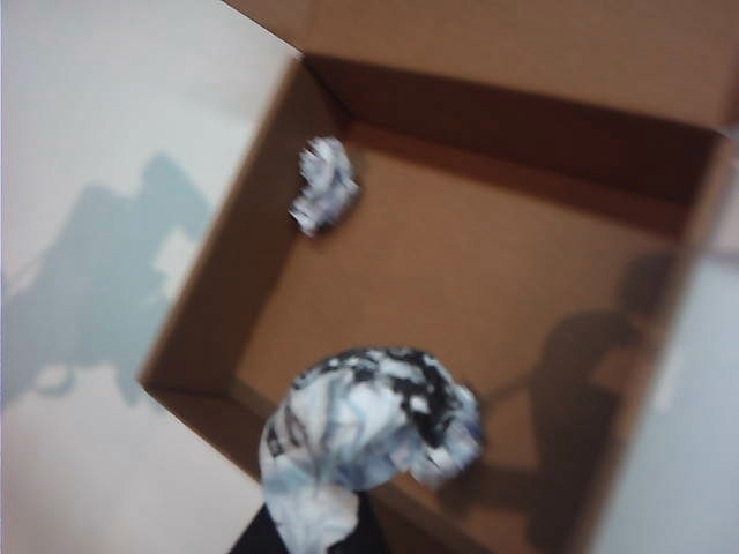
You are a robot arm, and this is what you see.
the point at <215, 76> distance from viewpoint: 16 inches
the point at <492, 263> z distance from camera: 10 inches
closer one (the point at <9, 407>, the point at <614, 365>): the point at <614, 365>
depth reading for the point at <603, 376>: 9 inches
